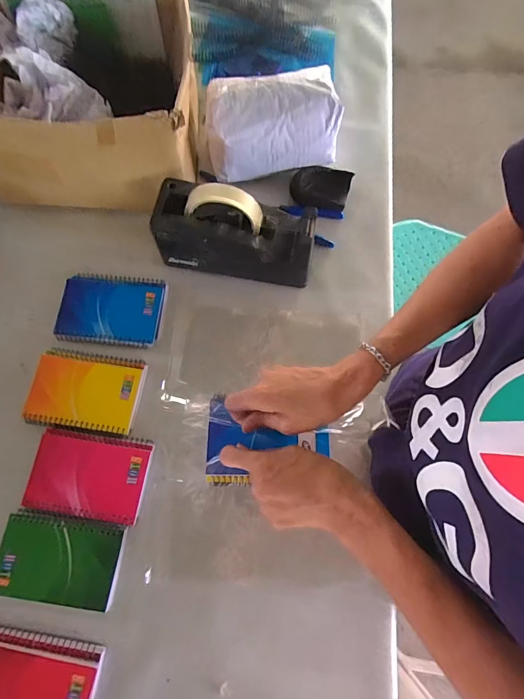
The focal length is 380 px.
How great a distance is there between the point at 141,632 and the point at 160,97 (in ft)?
2.333

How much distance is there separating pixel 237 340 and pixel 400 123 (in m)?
1.575

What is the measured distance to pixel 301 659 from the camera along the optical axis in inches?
15.47

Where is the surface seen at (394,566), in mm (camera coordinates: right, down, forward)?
(103, 168, 295)

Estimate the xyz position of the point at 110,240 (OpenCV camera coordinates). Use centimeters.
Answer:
(-21.4, -15.3, 53.6)

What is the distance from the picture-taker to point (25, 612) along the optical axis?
0.393 meters

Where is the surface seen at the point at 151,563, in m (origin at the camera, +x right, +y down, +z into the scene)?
(-0.119, 0.231, 0.410)

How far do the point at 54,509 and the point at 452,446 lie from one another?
410 mm

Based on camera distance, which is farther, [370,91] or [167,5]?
[370,91]

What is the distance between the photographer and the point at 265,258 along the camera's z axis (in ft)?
1.545

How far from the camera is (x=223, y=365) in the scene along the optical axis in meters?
0.496

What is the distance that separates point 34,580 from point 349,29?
0.915 metres

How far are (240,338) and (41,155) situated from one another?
12.34 inches

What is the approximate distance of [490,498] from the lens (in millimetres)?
220

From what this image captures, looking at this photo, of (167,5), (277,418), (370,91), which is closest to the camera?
(277,418)

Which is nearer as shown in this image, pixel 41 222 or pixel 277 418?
pixel 277 418

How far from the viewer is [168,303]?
509 millimetres

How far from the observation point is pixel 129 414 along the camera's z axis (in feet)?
1.511

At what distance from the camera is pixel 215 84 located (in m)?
0.494

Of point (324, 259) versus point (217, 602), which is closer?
point (217, 602)

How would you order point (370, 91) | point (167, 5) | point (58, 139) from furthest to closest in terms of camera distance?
1. point (370, 91)
2. point (167, 5)
3. point (58, 139)

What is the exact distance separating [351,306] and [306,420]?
8.63 inches

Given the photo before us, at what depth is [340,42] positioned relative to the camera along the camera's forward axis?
641 millimetres
